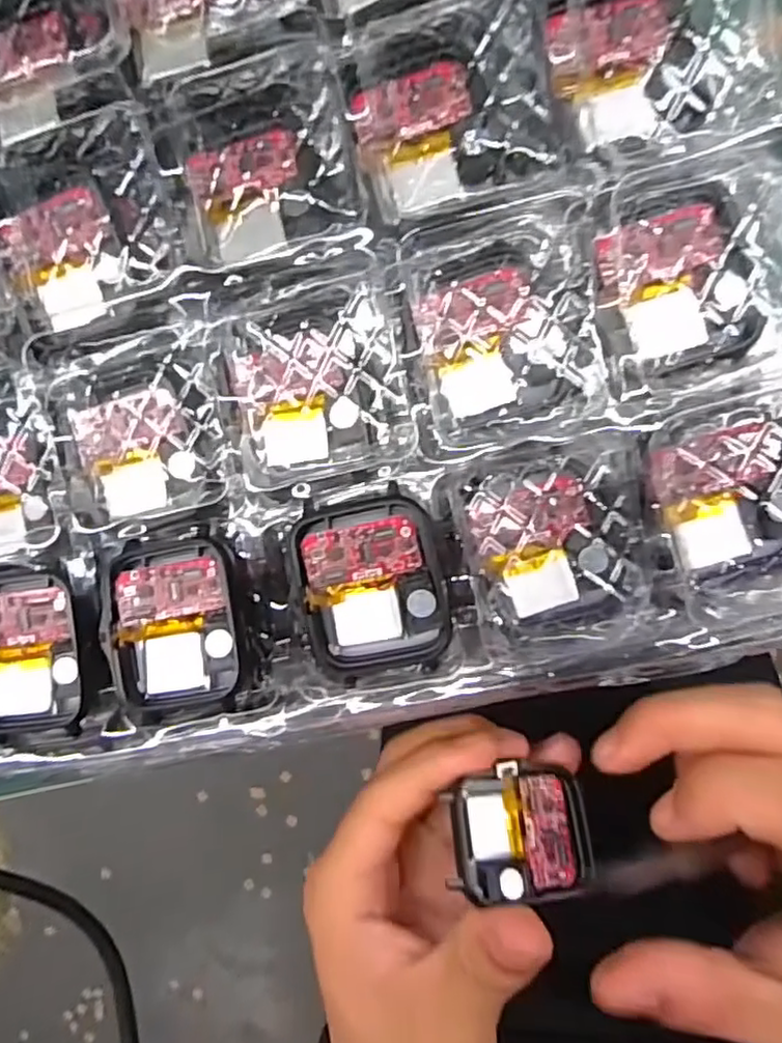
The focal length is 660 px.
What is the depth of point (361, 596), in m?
0.168
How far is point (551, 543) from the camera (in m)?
0.167
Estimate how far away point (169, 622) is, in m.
0.171
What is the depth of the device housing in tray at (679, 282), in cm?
16.1
